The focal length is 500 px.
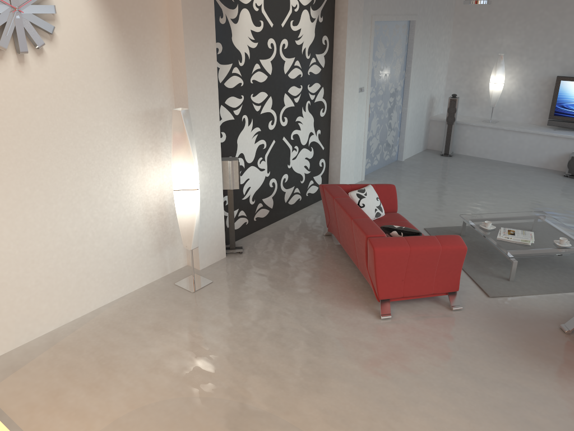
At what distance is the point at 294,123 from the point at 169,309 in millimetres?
2983

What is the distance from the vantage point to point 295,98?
20.8 ft

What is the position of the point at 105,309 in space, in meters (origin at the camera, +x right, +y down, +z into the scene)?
(-1.70, 0.88, 4.66)

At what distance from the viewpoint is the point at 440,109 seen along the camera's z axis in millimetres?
10299

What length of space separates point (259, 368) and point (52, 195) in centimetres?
219

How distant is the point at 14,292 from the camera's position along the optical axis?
157 inches

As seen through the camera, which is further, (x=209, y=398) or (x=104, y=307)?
(x=104, y=307)

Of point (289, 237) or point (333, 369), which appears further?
point (289, 237)

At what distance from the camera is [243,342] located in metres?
4.20

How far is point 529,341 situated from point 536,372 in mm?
417

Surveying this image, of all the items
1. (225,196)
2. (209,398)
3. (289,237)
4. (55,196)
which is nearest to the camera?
(209,398)

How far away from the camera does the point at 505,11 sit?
915 cm

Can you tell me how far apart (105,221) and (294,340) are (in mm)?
2005

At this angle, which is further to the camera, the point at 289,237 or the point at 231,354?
the point at 289,237

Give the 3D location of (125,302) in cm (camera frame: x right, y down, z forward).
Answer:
(-155, 84, 477)

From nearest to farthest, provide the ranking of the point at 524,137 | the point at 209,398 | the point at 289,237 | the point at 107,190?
1. the point at 209,398
2. the point at 107,190
3. the point at 289,237
4. the point at 524,137

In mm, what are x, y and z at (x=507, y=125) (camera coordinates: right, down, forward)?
(4112, -1681, 9290)

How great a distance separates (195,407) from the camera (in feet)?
11.5

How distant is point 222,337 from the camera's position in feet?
14.0

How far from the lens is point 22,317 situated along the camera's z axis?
13.5ft

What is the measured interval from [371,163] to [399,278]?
4.38m

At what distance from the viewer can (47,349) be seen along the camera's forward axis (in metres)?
4.11

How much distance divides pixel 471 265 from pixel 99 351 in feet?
12.7
